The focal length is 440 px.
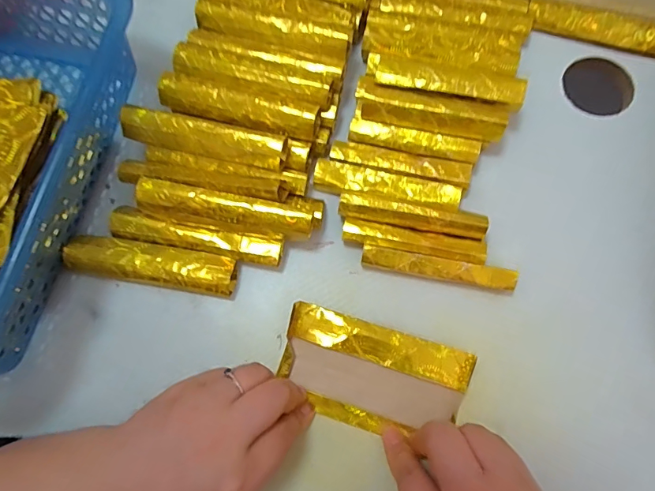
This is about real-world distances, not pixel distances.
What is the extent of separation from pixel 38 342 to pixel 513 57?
0.439 m

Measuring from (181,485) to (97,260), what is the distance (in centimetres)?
18.6

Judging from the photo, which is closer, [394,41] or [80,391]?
[80,391]

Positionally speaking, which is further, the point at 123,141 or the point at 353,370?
the point at 123,141

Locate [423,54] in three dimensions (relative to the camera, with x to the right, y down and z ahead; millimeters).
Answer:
(81, -162, 374)

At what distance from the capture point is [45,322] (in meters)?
0.340

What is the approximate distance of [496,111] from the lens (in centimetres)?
34.1

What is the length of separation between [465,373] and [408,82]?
0.228 meters

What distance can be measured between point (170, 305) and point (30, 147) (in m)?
0.158

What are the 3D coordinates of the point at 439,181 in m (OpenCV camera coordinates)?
(0.088, -0.050, 0.348)

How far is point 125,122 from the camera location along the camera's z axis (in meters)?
0.348

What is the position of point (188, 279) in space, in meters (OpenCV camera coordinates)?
(-0.105, 0.026, 0.333)

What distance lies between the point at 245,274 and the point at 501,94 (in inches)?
9.56

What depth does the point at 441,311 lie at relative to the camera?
33.5 centimetres

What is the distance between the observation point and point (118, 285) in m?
0.350

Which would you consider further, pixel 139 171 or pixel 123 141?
pixel 123 141

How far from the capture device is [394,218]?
0.337 metres

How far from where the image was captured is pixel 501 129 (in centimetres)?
33.7

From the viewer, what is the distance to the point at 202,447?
240 mm

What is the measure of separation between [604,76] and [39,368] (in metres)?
0.522

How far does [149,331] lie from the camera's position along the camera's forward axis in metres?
0.345
